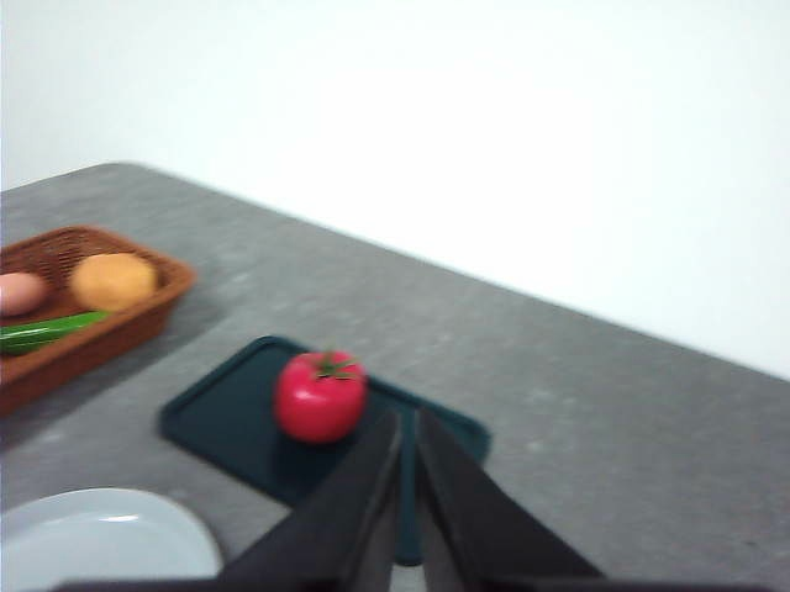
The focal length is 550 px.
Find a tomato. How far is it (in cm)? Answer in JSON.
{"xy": [322, 385], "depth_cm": 45.2}
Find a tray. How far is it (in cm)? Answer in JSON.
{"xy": [51, 253], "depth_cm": 60.2}
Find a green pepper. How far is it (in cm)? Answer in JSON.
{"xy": [20, 339], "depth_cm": 49.8}
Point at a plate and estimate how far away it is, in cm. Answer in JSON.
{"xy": [108, 533], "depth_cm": 38.6}
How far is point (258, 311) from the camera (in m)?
0.65
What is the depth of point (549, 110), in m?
0.64
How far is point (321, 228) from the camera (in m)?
0.85
